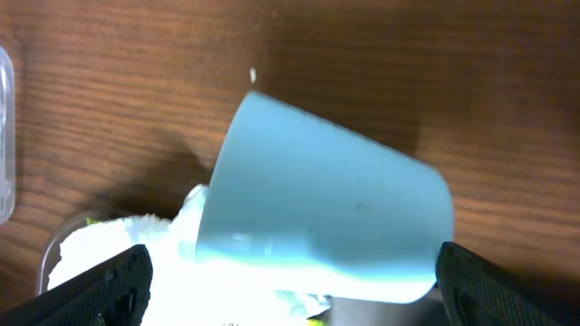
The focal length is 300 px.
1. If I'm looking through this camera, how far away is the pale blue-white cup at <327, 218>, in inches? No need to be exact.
4 in.
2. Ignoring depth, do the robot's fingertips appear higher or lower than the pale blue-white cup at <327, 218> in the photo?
Lower.
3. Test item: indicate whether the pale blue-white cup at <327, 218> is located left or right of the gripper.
Right.
